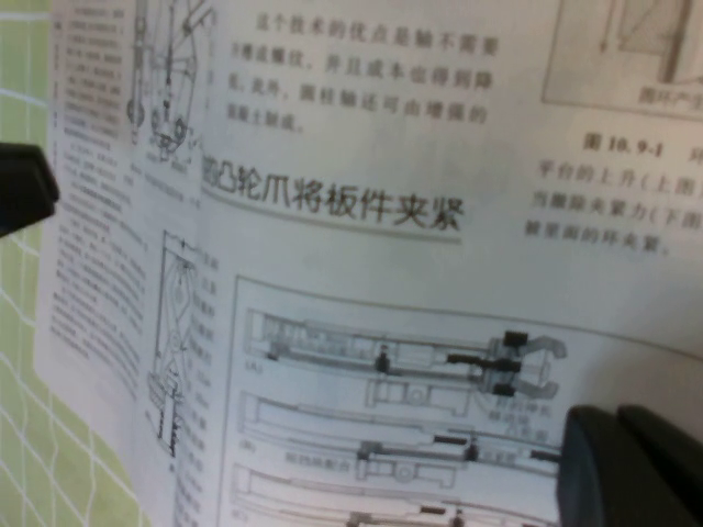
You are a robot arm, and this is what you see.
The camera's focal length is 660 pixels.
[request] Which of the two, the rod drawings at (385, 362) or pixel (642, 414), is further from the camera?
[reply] The rod drawings at (385, 362)
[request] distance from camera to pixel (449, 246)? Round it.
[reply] 12 cm
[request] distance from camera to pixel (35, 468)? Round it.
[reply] 38 cm
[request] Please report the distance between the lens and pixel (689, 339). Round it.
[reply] 12 cm
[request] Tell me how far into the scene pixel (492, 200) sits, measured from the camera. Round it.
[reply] 12 cm
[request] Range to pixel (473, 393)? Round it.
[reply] 13 cm
